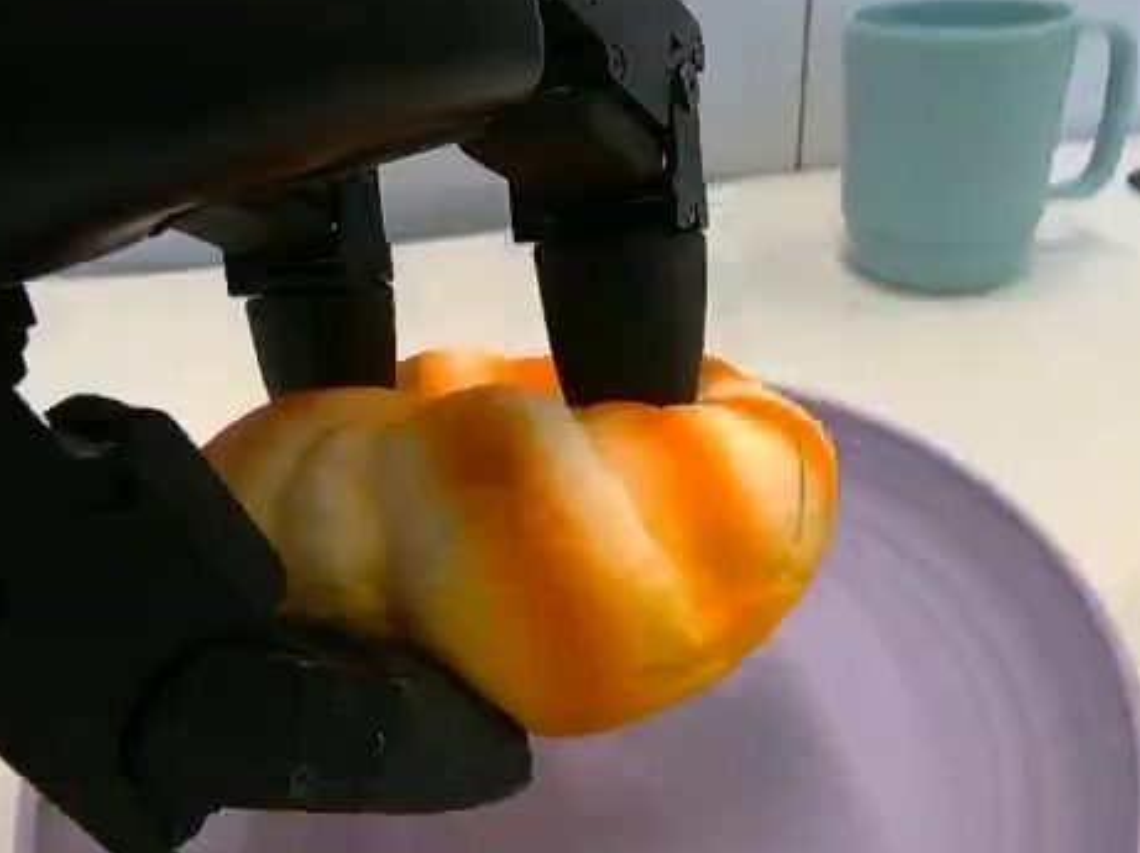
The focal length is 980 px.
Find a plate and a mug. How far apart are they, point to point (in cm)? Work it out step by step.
Plate: pixel (940, 740), depth: about 18.3 cm
Mug: pixel (965, 142), depth: about 32.4 cm
Gap across the image: about 15.7 cm
Depth gap = 32.4 - 18.3 = 14.1 cm
Total distance = sqrt(gap across the image^2 + depth gap^2) = sqrt(15.7^2 + 14.1^2) = 21.1 cm
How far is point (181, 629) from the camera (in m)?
0.085
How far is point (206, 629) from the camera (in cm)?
8.6
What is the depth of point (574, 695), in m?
0.111
